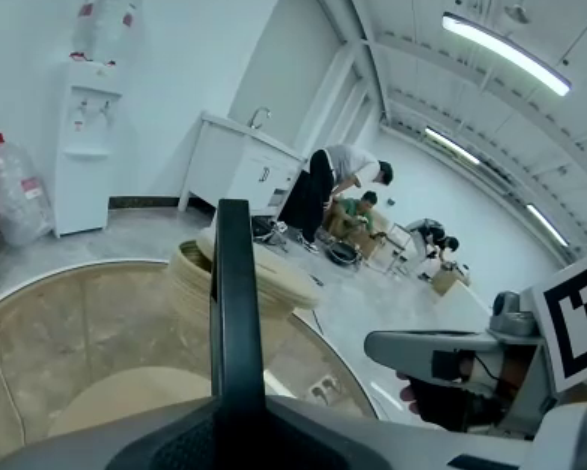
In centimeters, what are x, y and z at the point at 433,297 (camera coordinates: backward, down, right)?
(-417.1, 108.3, 278.3)

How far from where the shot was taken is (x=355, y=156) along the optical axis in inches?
92.34

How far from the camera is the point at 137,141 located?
1284 mm

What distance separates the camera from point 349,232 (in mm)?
3273

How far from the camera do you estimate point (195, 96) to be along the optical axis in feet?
4.932

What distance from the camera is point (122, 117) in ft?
3.653

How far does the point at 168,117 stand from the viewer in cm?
140.3

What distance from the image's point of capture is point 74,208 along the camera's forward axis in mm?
847

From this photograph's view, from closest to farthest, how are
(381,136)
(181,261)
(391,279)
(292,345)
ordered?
(181,261) < (292,345) < (391,279) < (381,136)

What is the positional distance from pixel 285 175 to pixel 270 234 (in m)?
0.619

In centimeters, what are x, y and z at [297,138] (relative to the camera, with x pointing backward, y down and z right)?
(-334.2, -140.4, 8.5)

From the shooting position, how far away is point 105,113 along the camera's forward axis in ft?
2.681

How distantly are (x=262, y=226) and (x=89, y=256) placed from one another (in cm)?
144.0

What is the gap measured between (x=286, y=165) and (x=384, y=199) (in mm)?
4393

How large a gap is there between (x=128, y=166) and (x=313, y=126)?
263.9 centimetres

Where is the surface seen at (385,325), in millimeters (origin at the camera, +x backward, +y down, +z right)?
(-1887, 757, 838)

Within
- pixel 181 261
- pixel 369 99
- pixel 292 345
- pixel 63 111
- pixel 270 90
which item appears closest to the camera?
pixel 181 261

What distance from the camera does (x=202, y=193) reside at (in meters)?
1.758

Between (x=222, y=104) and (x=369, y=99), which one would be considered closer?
(x=222, y=104)

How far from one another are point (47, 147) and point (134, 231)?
27.73 inches

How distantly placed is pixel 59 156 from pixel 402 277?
4.601m

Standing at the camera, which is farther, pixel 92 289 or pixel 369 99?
pixel 369 99
